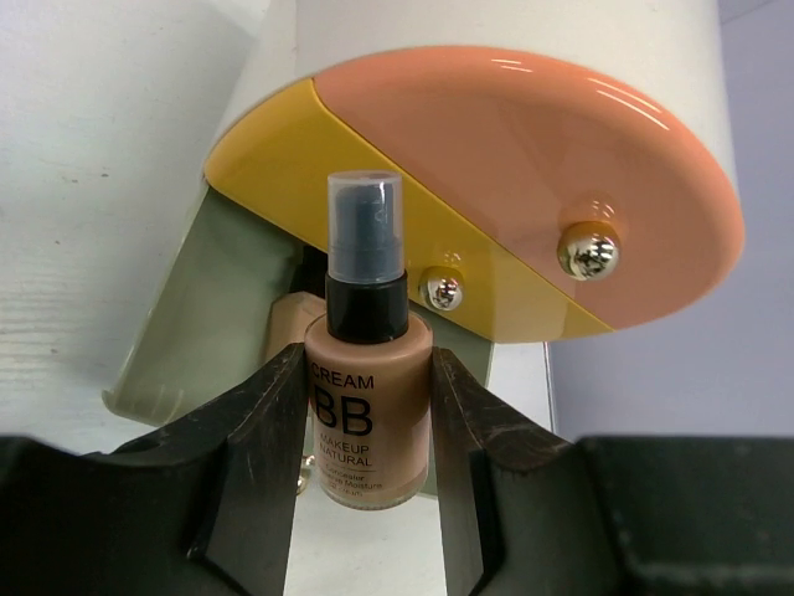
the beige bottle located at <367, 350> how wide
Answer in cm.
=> 3.5
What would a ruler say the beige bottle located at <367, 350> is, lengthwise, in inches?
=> 3.8
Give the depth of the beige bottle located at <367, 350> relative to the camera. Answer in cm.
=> 12.9
